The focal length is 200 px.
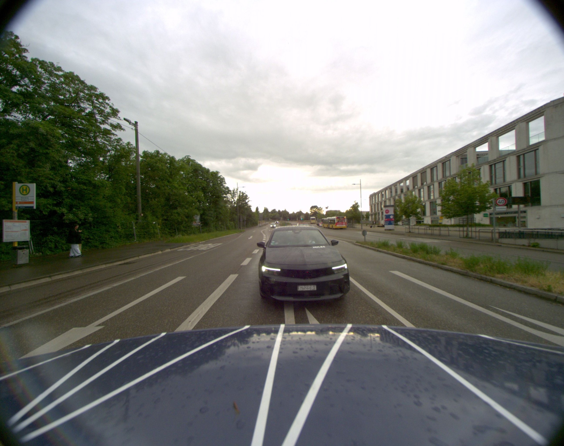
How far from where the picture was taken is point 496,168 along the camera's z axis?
101 feet

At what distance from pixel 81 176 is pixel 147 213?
9.19 m

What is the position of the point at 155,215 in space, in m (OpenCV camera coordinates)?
(-13.98, -1.08, 21.62)

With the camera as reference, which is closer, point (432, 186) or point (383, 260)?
point (383, 260)

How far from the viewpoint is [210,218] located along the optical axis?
3377 cm

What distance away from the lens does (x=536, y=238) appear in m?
11.9

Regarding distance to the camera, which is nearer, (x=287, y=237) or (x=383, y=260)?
(x=287, y=237)

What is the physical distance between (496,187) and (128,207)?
49.8 metres

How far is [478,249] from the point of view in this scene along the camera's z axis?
41.4 ft

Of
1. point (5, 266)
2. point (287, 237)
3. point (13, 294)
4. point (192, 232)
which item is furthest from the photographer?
point (192, 232)

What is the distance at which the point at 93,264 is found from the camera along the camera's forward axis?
896 centimetres

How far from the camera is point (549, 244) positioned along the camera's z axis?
11250 mm

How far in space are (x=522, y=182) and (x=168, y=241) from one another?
146 ft

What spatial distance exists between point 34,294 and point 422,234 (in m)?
29.0

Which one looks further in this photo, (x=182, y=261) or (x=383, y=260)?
(x=182, y=261)

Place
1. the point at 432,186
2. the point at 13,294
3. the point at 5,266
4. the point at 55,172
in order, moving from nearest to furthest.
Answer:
the point at 13,294
the point at 5,266
the point at 55,172
the point at 432,186

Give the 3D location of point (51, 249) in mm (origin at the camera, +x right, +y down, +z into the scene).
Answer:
(-13112, 1383, 11191)

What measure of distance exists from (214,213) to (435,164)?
164 ft

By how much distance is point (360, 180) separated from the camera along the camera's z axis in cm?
4048

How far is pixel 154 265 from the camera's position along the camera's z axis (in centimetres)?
899

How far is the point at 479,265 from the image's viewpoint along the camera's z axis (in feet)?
18.4

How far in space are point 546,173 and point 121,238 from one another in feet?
154

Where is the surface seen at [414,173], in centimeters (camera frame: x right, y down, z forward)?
(3659, -1438, 5506)
